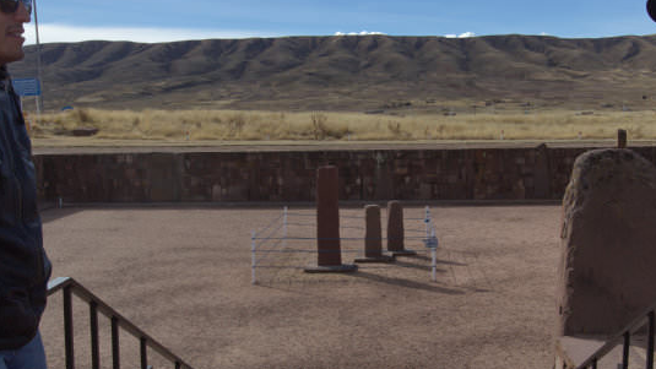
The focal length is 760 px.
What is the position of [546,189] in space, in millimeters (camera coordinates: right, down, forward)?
(5249, 119, 18002)

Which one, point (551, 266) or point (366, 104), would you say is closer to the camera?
point (551, 266)

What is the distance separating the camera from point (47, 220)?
16.3 m

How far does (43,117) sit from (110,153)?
24935mm

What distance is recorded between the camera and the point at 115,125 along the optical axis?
39876mm

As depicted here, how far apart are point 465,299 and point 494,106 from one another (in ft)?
209

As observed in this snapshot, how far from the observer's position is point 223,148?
26346 millimetres

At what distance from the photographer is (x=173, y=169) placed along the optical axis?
18.6 meters

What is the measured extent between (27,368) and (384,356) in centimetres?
608

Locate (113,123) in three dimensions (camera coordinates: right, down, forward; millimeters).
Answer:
(-11100, -3160, 40691)

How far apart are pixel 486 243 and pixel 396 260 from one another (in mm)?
1955

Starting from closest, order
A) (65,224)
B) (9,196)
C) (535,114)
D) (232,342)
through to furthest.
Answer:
1. (9,196)
2. (232,342)
3. (65,224)
4. (535,114)

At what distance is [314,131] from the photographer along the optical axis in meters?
36.6

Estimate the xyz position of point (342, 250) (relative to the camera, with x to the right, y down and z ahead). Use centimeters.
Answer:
(26, 114, 1305)

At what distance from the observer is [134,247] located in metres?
13.3

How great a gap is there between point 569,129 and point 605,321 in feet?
110

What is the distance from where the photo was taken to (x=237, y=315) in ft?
30.5

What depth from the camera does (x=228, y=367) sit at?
24.9 feet

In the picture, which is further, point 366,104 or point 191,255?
point 366,104

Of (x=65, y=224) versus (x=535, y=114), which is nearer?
(x=65, y=224)

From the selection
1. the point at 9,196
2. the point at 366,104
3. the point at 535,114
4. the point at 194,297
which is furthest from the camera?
the point at 366,104

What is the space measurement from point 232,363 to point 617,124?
3678 cm

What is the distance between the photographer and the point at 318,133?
118 ft
